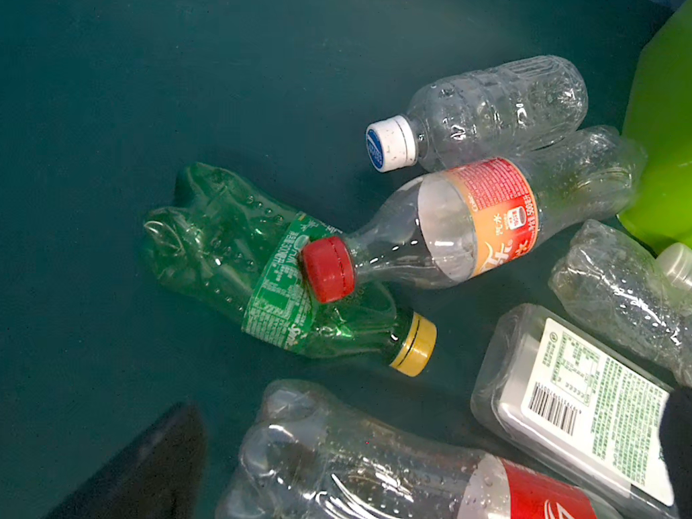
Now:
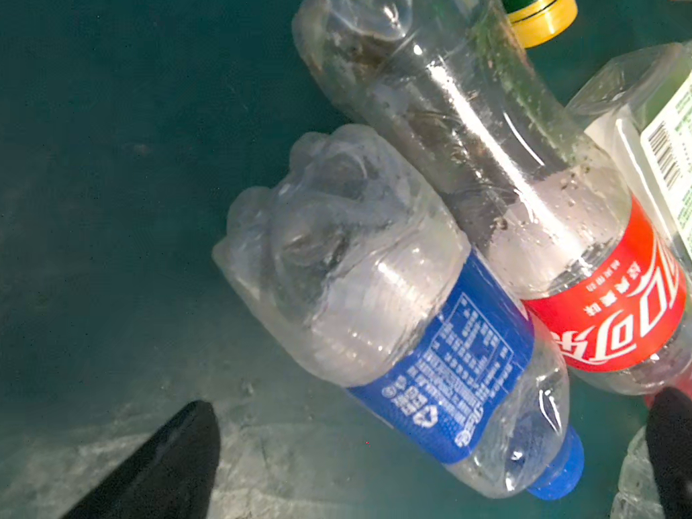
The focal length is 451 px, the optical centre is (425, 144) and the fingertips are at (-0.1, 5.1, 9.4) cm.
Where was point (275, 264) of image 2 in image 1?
out of view
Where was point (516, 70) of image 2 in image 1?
[388, 450]
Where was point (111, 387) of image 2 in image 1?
out of view
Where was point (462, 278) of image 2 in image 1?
out of view
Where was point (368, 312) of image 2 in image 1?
out of view
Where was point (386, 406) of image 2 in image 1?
out of view
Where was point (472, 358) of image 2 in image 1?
out of view
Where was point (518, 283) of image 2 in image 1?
out of view
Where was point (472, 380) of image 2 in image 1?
out of view
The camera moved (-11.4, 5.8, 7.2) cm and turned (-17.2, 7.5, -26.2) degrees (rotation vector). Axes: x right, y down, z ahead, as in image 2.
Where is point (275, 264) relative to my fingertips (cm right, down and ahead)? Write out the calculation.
In image 1: out of view, so can't triangulate
Estimated depth ≈ 10.5 cm
Right of the camera ≈ -3.5 cm
Down from the camera ≈ 2.6 cm
From the fingertips = (right, down, depth) − fingertips = (-3.5, 2.6, 10.5) − (-0.1, 5.1, 9.4) = (-3.4, -2.5, 1.1) cm
If I closed now, would that point be between the fingertips? no
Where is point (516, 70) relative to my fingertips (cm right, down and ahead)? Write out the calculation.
In image 1: (388, 450)
Lens distortion: small
With the camera's turn undone = (388, 450) rotated by (17.2, -7.5, 26.2) degrees = (247, 239)
Shift in x = 247 − 516 = -269 px
Pixels from centre = 247 − 425 = -178 px
Depth = (focal length × move right − pixels from centre × move ahead) ÷ shift = (451 × (-11.4) − (-178) × 7.2) ÷ (-269) = (-5141.4 − (-1281.6)) ÷ (-269) = -3859.8 ÷ (-269) = 14.3 cm
Right of the camera = (x − centre x) × depth ÷ focal length = (516 − 425) × 14.3 ÷ 451 = 2.9 cm
Down from the camera = (y − centre y) × depth ÷ focal length = (70 − 144) × 14.3 ÷ 451 = -2.3 cm
From the fingertips = (right, down, depth) − fingertips = (2.9, -2.3, 14.3) − (-0.1, 5.1, 9.4) = (3.0, -7.4, 4.9) cm
If I closed now, would that point be between the fingertips? no
